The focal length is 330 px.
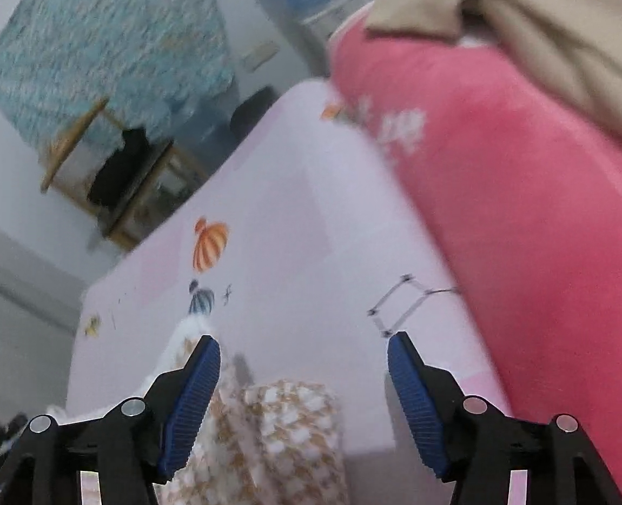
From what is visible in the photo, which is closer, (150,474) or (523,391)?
(150,474)

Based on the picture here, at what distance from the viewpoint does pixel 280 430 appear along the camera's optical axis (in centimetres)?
14.2

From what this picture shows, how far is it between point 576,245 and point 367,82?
0.738 ft

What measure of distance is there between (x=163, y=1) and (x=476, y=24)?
1442 millimetres

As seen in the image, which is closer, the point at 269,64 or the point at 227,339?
the point at 227,339

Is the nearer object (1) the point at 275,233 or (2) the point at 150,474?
(2) the point at 150,474

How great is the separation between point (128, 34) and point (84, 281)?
117.3 centimetres

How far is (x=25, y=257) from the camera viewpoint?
1107 mm

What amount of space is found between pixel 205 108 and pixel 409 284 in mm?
1439

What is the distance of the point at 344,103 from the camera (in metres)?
0.30

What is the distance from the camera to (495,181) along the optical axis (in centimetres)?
15.0

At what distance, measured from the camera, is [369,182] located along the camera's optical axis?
0.23m

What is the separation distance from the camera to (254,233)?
297 millimetres

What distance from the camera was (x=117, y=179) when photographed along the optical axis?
98.6 centimetres

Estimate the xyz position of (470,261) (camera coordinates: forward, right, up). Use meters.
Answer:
(0.157, 0.082, -0.005)

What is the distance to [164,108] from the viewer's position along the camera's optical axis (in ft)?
4.45

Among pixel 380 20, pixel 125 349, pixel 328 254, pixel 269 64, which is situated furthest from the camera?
pixel 269 64

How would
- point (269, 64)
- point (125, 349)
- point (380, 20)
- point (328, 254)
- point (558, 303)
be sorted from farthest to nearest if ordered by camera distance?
point (269, 64)
point (125, 349)
point (380, 20)
point (328, 254)
point (558, 303)

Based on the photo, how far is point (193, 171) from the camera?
107.4 cm

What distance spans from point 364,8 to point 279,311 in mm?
384

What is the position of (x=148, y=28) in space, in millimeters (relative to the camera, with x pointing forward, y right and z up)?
(1093, -710, 993)

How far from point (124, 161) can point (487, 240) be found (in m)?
1.17

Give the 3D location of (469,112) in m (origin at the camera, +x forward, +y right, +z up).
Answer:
(0.172, 0.096, 0.085)
